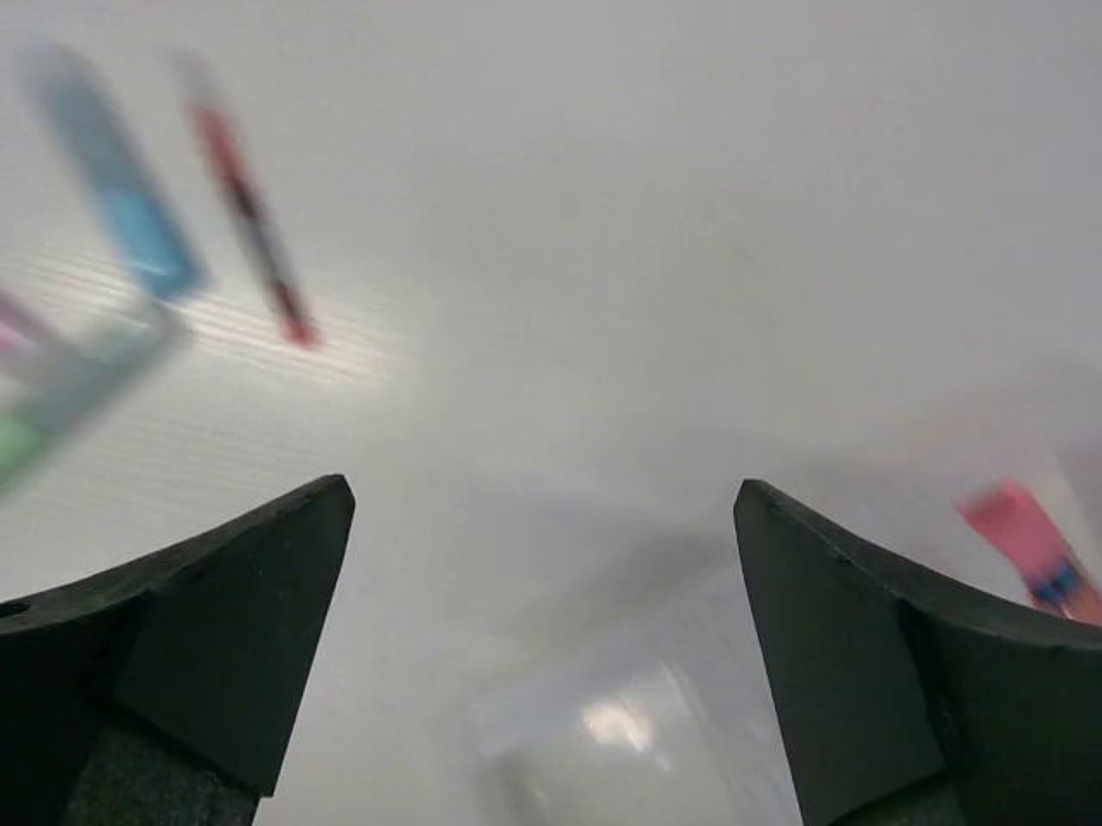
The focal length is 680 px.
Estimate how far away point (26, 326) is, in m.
0.293
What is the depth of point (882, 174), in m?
0.351
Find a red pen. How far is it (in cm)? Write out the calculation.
Location: (204, 107)
Edges: (184, 60), (303, 344)
Apparent span = sqrt((303 - 184)^2 + (344 - 60)^2) = 308 px
True span: about 13.8 cm
Distance from the camera = focal length * true span / apparent span = 680 * 13.8 / 308 = 30.5 cm
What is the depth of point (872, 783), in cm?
8.3
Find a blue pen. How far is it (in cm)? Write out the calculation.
Location: (71, 95)
Edges: (42, 45), (181, 293)
Apparent span = sqrt((181 - 42)^2 + (293 - 45)^2) = 284 px
True span: about 12.0 cm
Distance from the camera = focal length * true span / apparent span = 680 * 12.0 / 284 = 28.7 cm
